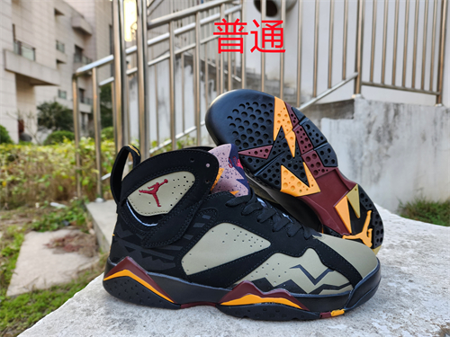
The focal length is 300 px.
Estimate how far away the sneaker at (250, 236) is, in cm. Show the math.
Opposite edges: (113, 231), (380, 264)
Actual size across the view: about 28.8 cm
Apparent size = sqrt((380 - 113)^2 + (264 - 231)^2) = 269 px
Distance from the camera = focal length * actual size / apparent size = 300 * 28.8 / 269 = 32.1 cm
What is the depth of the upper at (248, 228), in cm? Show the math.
Opposite edges: (108, 256), (364, 260)
Actual size across the view: about 27.5 cm
Apparent size = sqrt((364 - 108)^2 + (260 - 256)^2) = 256 px
Distance from the camera = focal length * actual size / apparent size = 300 * 27.5 / 256 = 32.2 cm
